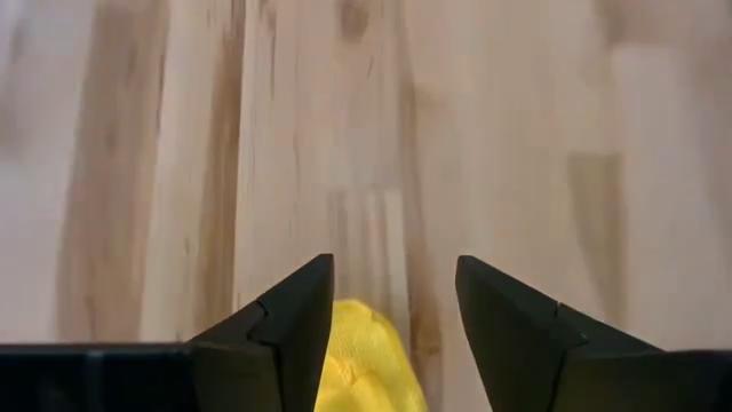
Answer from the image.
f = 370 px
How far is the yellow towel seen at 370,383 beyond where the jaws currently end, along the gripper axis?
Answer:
0.029 m
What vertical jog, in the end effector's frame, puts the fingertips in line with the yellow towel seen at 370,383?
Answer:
down 0.072 m
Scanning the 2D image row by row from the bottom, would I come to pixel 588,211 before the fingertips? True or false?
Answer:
false
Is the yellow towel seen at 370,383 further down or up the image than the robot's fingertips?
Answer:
down
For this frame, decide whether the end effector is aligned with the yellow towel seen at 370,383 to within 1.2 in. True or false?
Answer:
false
